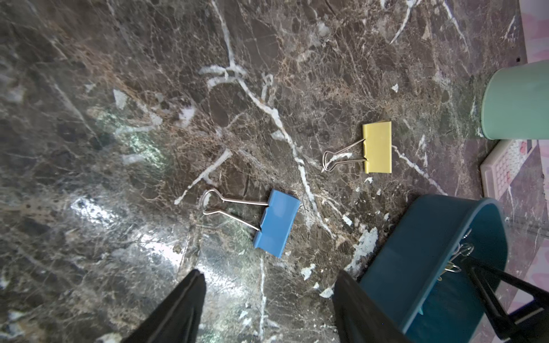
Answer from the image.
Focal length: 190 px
(1) If the yellow binder clip @ (376, 131) tows the blue binder clip @ (283, 205) behind it, which way is the pair heading in the image, right or left?
Solution: Right
(2) If this photo were rotated 90 degrees counterclockwise, would the yellow binder clip @ (376, 131) end up nearer the top or bottom?
Solution: Top
